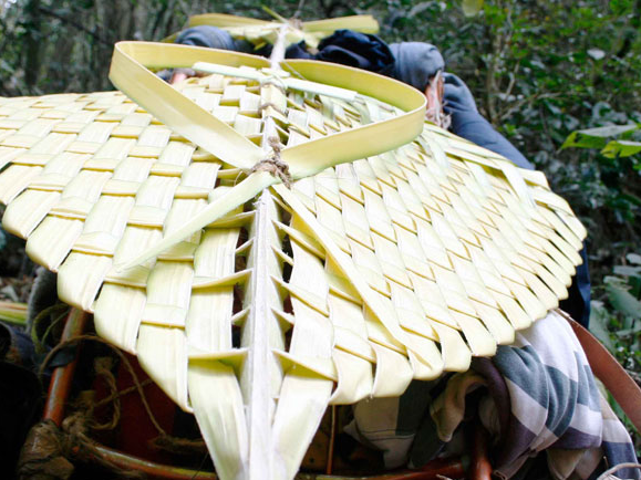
Give me the direct distance from the backpack strap located at (632, 403) to the striped cloth located at (506, 408). 18.7 cm
